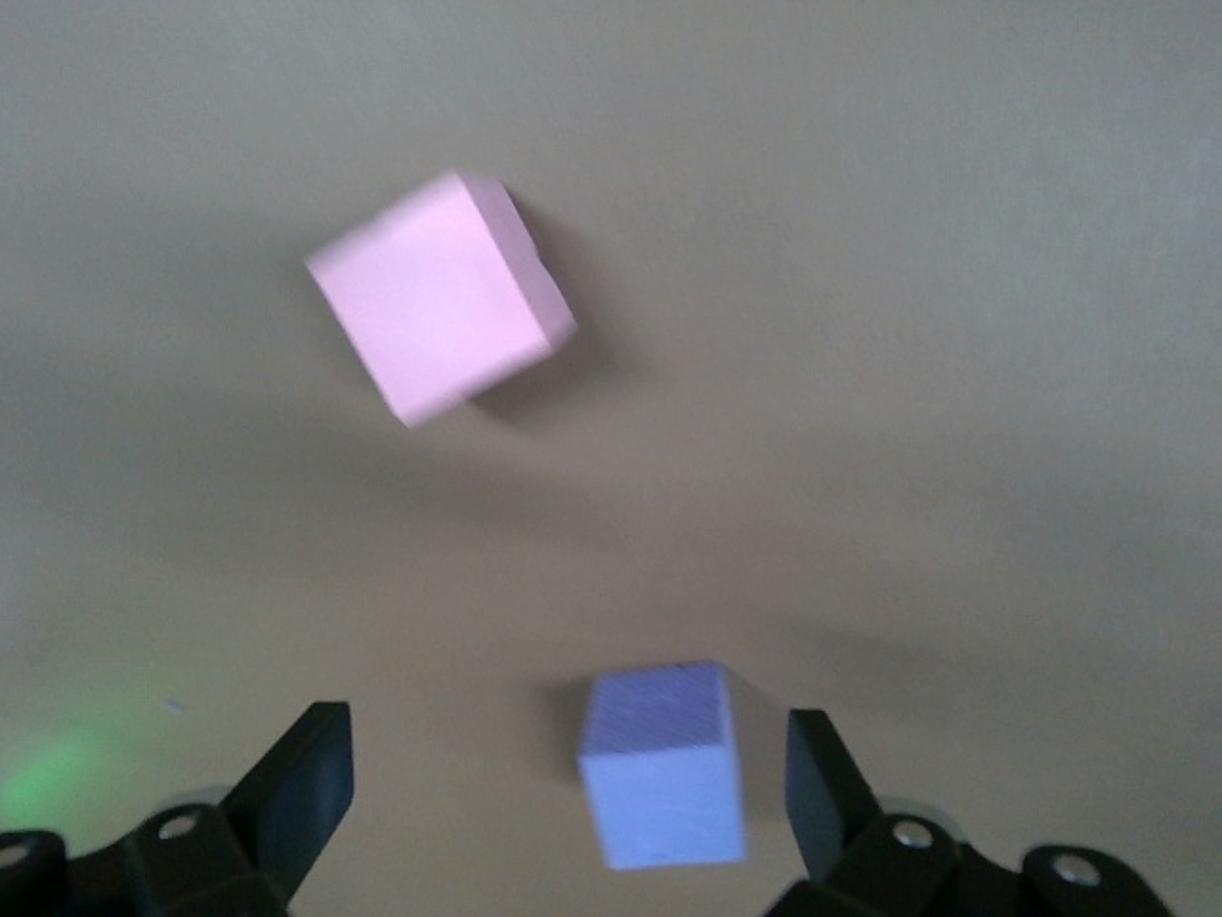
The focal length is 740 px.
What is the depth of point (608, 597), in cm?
33.9
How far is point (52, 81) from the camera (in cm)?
29.5
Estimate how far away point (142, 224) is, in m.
0.31
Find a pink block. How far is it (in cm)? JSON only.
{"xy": [442, 291], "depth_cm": 24.3}
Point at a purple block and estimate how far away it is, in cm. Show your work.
Position in the image: (661, 788)
Edge pixels: (652, 666), (669, 866)
Apparent size = sqrt((669 - 652)^2 + (866 - 666)^2) = 201 px
Real size: about 8.3 cm
Depth = focal length * real size / apparent size = 740 * 8.3 / 201 = 30.6 cm
